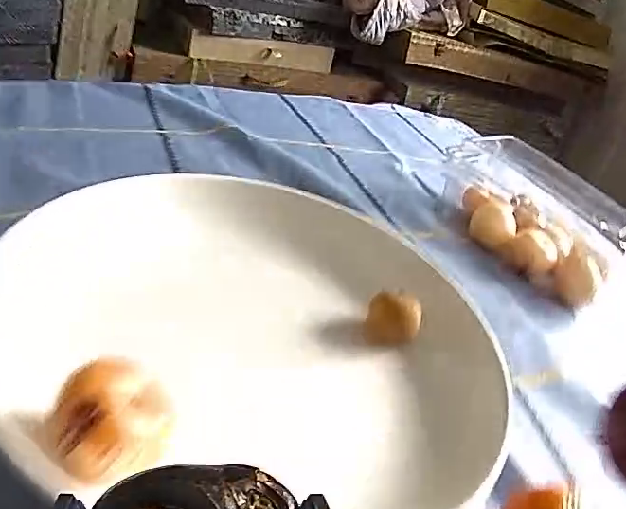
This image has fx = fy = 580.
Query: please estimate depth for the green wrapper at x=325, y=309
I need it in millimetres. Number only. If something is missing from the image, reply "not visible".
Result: not visible
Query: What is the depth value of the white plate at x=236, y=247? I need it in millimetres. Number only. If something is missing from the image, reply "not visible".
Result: 351
